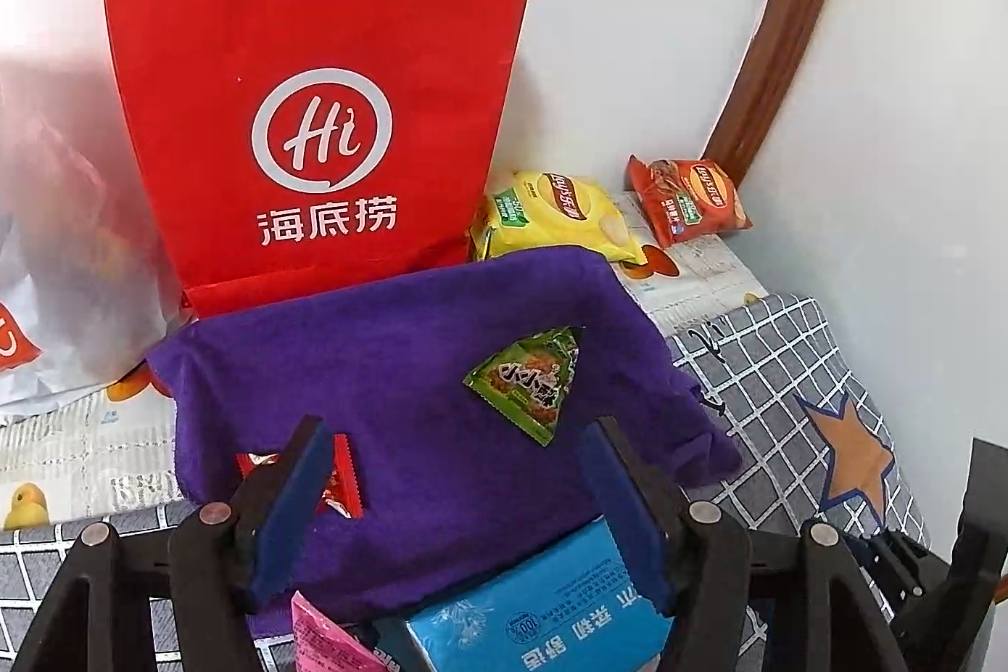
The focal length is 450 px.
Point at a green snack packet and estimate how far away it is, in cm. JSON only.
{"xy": [529, 381], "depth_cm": 29.6}
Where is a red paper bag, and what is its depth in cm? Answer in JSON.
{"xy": [323, 109], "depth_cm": 22.6}
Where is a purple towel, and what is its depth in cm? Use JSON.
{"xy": [409, 370], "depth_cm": 31.7}
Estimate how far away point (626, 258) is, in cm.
43.0
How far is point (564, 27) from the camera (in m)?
0.357
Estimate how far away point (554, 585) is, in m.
0.184
